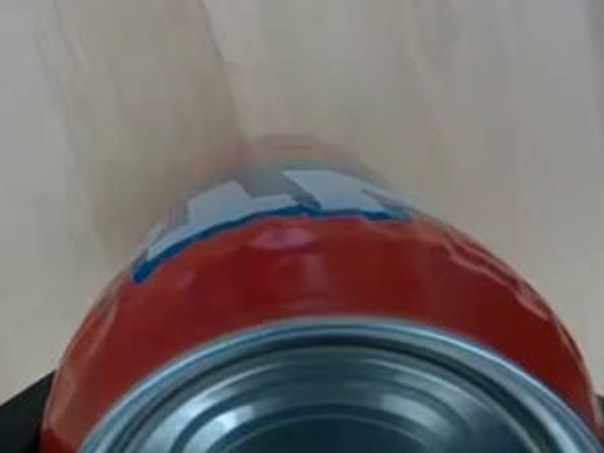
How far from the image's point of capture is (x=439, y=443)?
0.065m

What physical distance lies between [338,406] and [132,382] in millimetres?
20

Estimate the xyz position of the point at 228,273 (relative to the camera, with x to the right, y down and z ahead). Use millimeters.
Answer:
(-7, 5, 65)

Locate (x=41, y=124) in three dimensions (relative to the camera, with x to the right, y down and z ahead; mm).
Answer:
(-72, -28, 177)

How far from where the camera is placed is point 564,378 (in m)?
0.067

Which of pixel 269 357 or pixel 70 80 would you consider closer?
pixel 269 357

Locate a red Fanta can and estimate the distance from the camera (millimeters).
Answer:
(320, 287), 62 millimeters

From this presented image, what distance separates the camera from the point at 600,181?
0.197 m

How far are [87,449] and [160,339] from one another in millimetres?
13

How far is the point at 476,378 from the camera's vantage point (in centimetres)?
6.3

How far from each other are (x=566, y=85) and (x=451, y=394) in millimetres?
149

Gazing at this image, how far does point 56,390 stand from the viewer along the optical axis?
0.073m

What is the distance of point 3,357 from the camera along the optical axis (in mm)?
186

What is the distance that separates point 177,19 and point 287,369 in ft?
0.454

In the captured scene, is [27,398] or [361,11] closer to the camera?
[27,398]

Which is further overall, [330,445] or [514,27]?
[514,27]

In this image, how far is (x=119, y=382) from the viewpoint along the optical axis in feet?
0.202

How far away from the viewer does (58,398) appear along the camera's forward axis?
70 mm
